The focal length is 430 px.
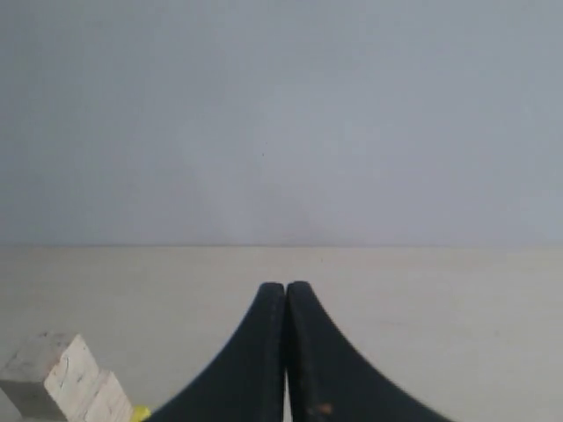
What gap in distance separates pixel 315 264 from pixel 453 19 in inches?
14.57

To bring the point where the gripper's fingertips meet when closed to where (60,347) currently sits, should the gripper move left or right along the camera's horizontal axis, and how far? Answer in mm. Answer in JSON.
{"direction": "left", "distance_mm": 150}

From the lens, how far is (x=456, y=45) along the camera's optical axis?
1.500 ft

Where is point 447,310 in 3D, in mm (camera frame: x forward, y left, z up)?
(532, -204, -143)

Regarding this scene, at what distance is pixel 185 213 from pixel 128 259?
153 mm

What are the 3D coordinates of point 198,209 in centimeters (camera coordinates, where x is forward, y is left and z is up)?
(68.2, 12.8, -2.6)

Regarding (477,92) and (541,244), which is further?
(541,244)

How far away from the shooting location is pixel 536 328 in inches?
19.24

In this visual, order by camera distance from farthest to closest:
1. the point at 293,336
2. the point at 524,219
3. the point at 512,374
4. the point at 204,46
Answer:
1. the point at 524,219
2. the point at 204,46
3. the point at 512,374
4. the point at 293,336

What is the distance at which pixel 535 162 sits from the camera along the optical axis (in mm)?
514

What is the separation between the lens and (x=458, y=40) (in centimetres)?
45.4

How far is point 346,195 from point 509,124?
0.215 m

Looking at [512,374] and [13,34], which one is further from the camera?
[13,34]

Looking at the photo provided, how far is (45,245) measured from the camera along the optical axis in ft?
2.714

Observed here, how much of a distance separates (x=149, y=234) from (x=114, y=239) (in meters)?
0.076

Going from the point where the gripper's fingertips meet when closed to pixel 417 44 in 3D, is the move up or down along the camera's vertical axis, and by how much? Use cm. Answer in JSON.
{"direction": "up", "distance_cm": 19.2}

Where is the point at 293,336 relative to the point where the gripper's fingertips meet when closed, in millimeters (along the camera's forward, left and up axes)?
(-27, -1, 3)

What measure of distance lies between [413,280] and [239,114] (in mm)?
320

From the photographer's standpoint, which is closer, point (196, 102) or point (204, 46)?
point (204, 46)

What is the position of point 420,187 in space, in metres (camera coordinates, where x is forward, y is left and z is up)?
(0.568, -0.185, 0.007)

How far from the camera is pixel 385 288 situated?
58.1cm

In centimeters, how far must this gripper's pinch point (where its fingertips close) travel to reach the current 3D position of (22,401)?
27.0

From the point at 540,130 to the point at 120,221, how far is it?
62.5cm

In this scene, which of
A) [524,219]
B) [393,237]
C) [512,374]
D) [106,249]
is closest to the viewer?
[512,374]

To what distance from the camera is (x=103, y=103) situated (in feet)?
1.982

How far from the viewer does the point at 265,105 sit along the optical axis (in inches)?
21.60

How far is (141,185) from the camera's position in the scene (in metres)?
0.679
